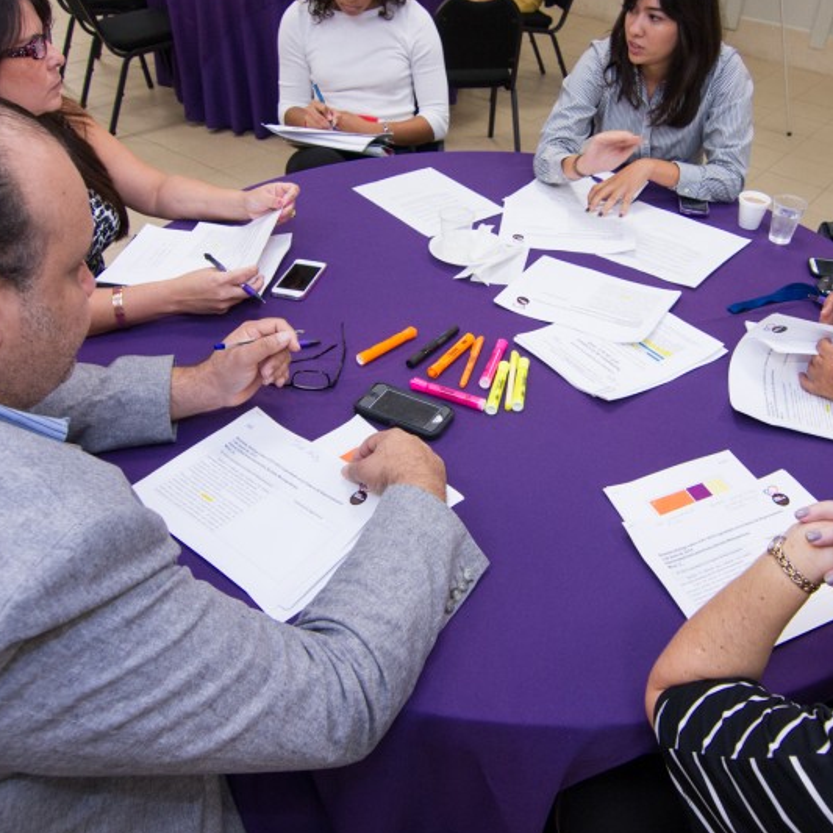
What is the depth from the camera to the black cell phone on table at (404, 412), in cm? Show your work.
Edge pixels: (359, 398), (450, 425)
Physical size across the view ~ 15.6 cm
Size in the image = sqrt((450 - 359)**2 + (425 - 398)**2) = 95 px
Focal length ~ 770 px
Distance = focal length * physical size / size in the image = 770 * 15.6 / 95 = 126.4 cm
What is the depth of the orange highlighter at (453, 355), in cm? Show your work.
Edge pixels: (427, 377), (473, 335)
Physical size across the view ~ 11.5 cm
Size in the image = sqrt((473 - 427)**2 + (377 - 335)**2) = 62 px
Distance = focal length * physical size / size in the image = 770 * 11.5 / 62 = 142.8 cm
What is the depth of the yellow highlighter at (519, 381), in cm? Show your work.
Edge pixels: (522, 356), (513, 411)
Physical size across the view ~ 10.0 cm
Size in the image = sqrt((522 - 513)**2 + (411 - 356)**2) = 56 px
Distance = focal length * physical size / size in the image = 770 * 10.0 / 56 = 137.5 cm
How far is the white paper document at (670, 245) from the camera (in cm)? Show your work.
Edge pixels: (619, 218), (732, 257)
Physical size across the view ~ 29.1 cm
Size in the image = sqrt((732 - 619)**2 + (257 - 218)**2) = 120 px
Distance = focal length * physical size / size in the image = 770 * 29.1 / 120 = 186.7 cm
